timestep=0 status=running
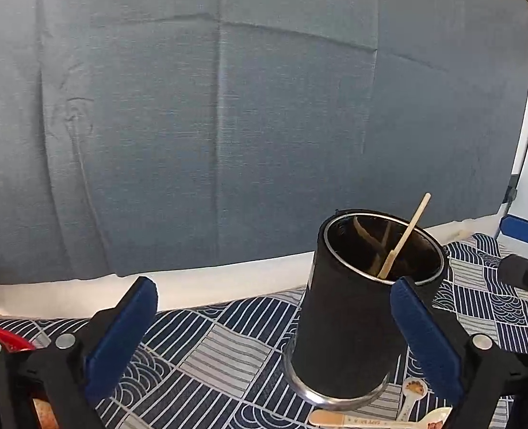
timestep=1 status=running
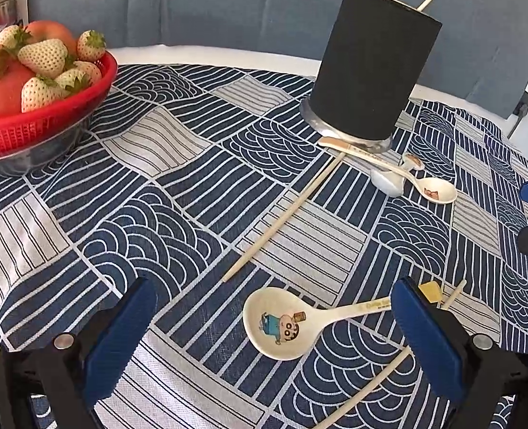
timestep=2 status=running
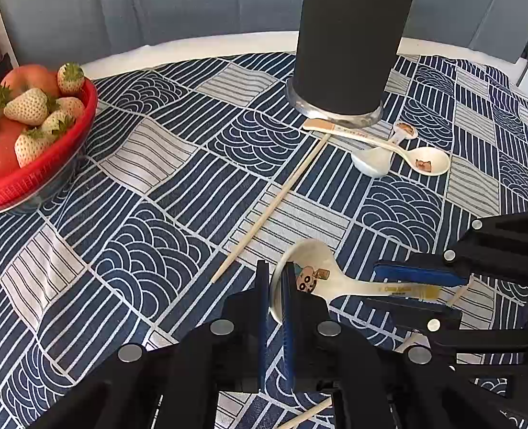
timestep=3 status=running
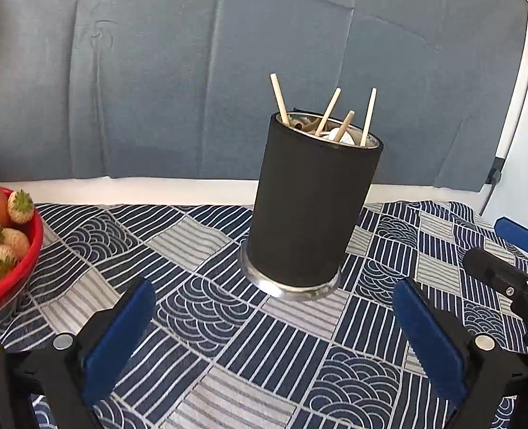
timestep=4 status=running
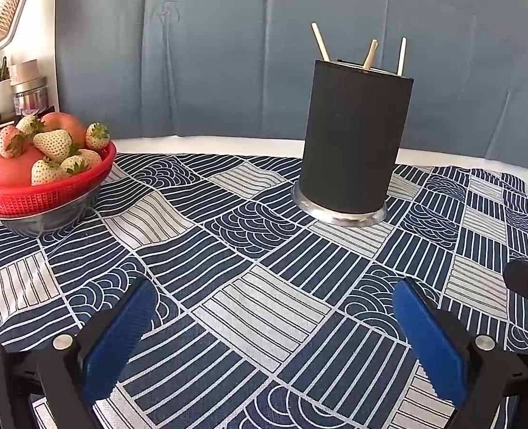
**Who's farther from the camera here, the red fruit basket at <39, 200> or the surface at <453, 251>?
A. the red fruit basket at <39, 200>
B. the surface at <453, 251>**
B.

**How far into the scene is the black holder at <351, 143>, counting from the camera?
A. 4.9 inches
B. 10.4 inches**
B.

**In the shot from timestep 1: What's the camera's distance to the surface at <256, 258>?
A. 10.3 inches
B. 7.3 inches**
B.

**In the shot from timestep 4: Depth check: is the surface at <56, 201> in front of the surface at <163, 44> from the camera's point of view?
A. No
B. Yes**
B.

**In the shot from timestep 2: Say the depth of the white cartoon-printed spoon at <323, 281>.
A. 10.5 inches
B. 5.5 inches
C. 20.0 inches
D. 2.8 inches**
B.

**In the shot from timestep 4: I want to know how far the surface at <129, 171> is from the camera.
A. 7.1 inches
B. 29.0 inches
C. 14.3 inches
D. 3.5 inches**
C.

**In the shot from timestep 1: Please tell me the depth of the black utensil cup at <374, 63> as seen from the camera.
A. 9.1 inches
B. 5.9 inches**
A.

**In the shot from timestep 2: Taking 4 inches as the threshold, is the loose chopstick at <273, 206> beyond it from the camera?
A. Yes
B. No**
A.

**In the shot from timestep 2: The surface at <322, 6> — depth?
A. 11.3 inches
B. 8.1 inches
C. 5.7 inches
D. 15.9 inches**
B.

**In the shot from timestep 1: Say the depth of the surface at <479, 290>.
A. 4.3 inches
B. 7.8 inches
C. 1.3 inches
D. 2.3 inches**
B.

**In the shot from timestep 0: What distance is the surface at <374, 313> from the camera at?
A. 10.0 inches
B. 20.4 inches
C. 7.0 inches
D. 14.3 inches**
C.

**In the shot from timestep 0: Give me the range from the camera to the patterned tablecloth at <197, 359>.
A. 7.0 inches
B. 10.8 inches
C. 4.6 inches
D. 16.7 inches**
B.

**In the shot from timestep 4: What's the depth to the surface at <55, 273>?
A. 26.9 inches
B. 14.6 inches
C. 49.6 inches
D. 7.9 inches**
D.

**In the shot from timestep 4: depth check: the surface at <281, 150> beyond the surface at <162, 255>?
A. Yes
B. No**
A.

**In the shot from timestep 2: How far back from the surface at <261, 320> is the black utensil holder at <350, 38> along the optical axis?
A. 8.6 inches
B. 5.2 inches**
B.

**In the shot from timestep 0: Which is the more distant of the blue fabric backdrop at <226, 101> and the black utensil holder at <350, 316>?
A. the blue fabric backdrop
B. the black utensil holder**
A.

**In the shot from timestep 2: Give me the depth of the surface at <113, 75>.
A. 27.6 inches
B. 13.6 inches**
B.

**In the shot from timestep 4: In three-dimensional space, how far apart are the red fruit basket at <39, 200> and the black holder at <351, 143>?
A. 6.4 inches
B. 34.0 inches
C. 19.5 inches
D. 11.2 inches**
D.

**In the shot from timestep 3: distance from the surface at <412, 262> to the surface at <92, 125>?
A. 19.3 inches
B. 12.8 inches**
A.

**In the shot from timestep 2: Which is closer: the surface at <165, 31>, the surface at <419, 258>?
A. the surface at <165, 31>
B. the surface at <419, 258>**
B.

